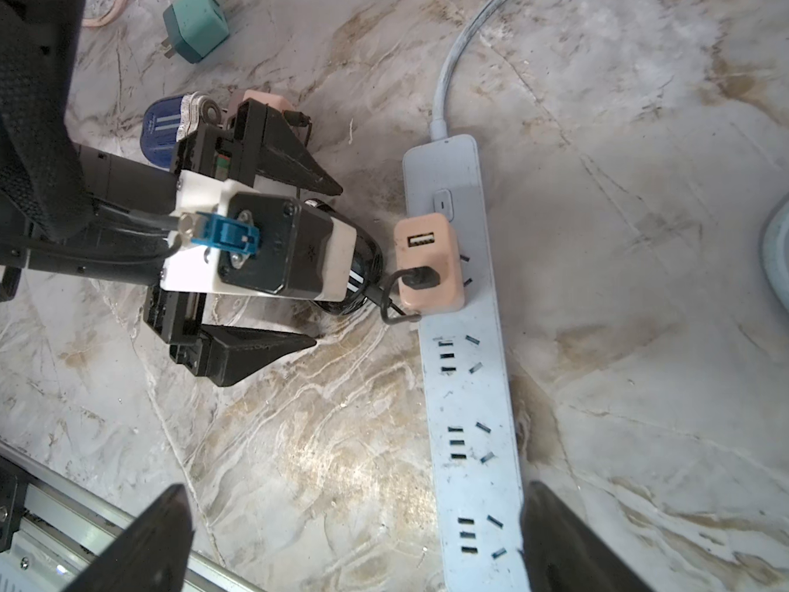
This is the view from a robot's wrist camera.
Operator: What left-right shift would put the TCP in line with the pink adapter at (429, 260)? Use meters. No need to be exact. Leave out the unit. Use signs: + is left.
Robot: -0.03
Operator: For the power strip at (466, 419), what's the left/right correction for the gripper? Use meters. No need to be exact. Leave out the unit. Positive means left.
Robot: -0.06
Operator: Looking at the image, how far left or right of the fingertips is the teal charger at (196, 22)? Use meters. No need to be exact. Leave out the unit. Use signs: + is left.
Robot: +0.14
Operator: In the wrist camera, up or down from the end effector centerline, how far is the teal charger at (196, 22)? Use meters. No need to be exact. Leave out the unit. Positive means down.
Robot: -0.12
Operator: After a 0.04 m push forward along its pointing axis, is the end effector still shy of the power strip at (466, 419)? Reply YES or NO.
Robot: YES
